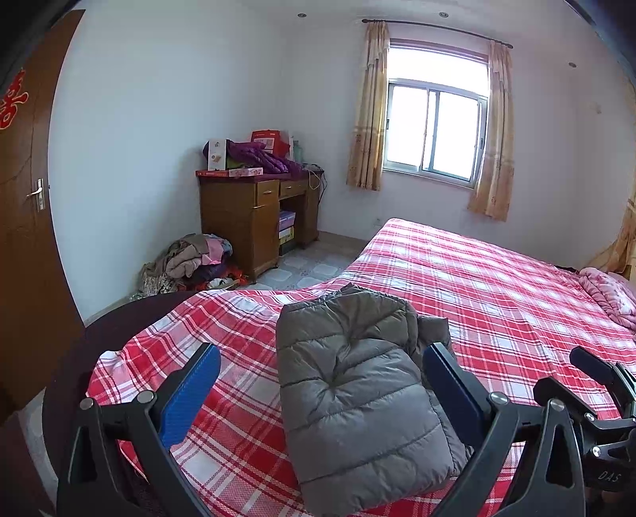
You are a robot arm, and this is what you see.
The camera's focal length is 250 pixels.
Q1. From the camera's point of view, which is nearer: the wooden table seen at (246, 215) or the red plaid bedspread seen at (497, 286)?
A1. the red plaid bedspread

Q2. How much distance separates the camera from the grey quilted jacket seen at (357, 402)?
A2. around 22.9 cm

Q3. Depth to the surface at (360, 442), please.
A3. around 18.5 cm

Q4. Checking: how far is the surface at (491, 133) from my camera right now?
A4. around 149.3 cm

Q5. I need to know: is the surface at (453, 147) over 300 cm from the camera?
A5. no

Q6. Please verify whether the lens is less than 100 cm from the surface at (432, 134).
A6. no

